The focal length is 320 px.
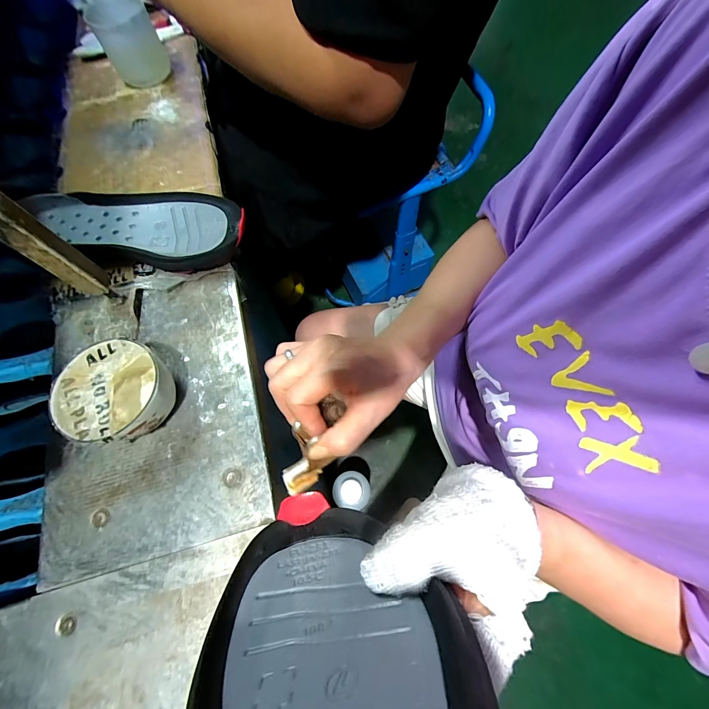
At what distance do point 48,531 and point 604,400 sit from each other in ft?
1.732

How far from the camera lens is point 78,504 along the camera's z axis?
1.144 feet

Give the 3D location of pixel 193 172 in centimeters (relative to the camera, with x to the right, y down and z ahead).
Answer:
(-26.1, -29.5, 52.3)

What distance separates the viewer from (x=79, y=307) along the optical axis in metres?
0.440

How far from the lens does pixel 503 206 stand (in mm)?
295

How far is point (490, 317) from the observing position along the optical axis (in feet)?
0.880

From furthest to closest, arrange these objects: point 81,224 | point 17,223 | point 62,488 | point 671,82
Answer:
point 81,224
point 62,488
point 17,223
point 671,82

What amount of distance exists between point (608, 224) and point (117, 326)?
51.6cm

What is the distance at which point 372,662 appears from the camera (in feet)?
0.429

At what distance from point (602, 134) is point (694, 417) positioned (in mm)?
163

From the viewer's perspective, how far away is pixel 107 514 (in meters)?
0.343

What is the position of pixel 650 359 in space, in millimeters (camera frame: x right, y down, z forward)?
(164, 3, 179)

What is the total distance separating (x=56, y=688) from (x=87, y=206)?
0.551 meters

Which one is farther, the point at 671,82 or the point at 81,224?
the point at 81,224

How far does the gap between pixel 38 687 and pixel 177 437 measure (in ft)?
0.776

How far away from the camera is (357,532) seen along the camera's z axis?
0.217 meters

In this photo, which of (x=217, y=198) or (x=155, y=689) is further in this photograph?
(x=217, y=198)

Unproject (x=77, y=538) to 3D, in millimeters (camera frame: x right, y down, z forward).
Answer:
(-288, 192, 336)

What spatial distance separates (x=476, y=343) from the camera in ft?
0.929

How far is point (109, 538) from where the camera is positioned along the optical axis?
13.16 inches

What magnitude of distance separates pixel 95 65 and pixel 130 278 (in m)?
0.632

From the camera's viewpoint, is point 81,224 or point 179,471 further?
point 81,224

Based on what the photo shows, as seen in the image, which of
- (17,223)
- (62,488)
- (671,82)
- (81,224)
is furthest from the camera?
(81,224)
